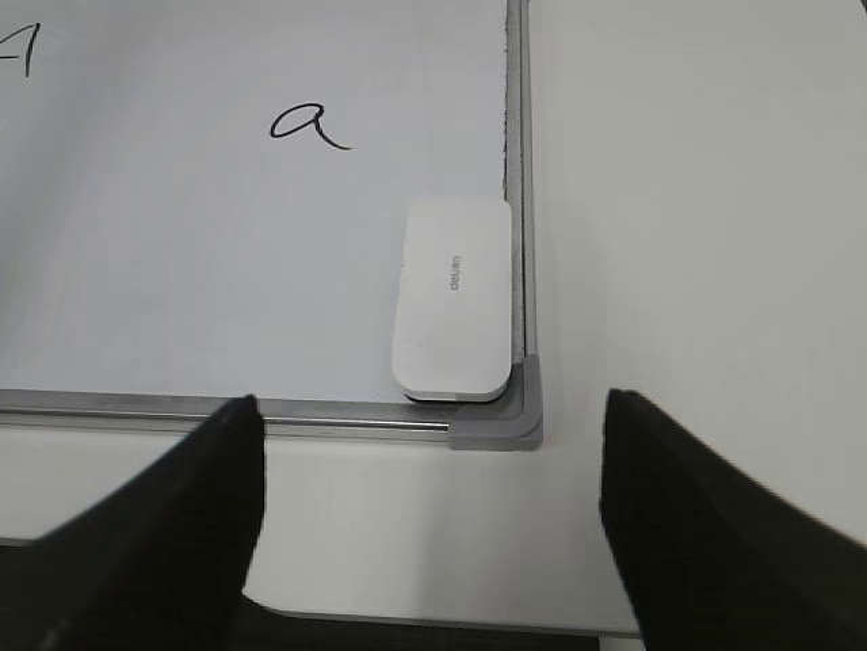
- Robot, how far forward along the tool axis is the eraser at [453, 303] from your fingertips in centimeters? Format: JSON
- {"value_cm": 22.3}
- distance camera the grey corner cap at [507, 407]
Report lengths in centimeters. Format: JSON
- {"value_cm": 33.1}
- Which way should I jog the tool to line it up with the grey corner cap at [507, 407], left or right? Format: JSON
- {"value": "right"}
